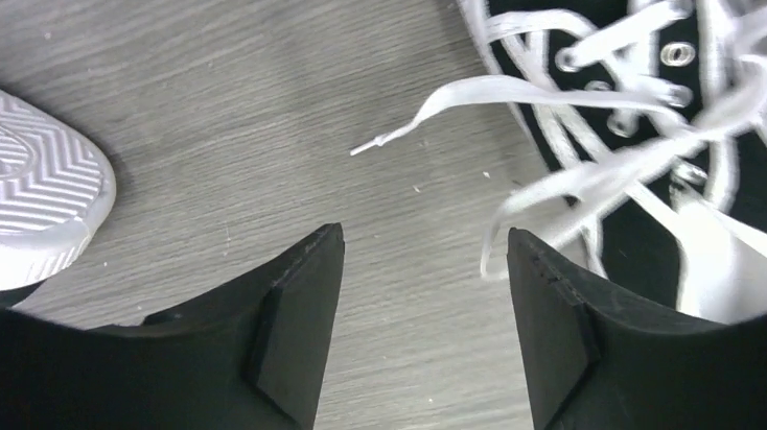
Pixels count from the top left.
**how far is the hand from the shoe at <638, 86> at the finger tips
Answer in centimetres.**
The shoe at <638, 86> is 9 centimetres away.

